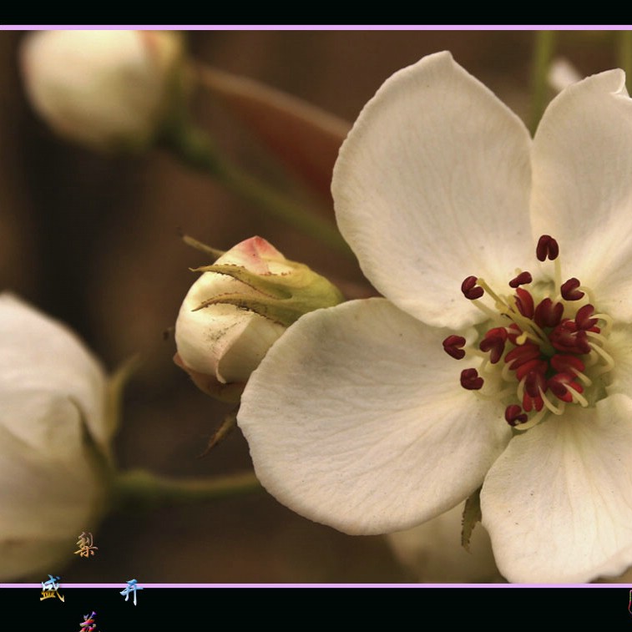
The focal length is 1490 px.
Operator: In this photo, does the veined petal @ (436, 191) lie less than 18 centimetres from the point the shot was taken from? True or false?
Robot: true
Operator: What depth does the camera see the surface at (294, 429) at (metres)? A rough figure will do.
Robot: approx. 0.09 metres
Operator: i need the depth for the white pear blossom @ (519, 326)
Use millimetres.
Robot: approx. 91 millimetres
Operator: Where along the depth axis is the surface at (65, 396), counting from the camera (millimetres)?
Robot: approx. 101 millimetres
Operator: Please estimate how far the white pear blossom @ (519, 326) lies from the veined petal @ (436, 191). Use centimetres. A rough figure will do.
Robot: approx. 1 centimetre
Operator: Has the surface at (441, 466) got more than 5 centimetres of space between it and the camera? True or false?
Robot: true
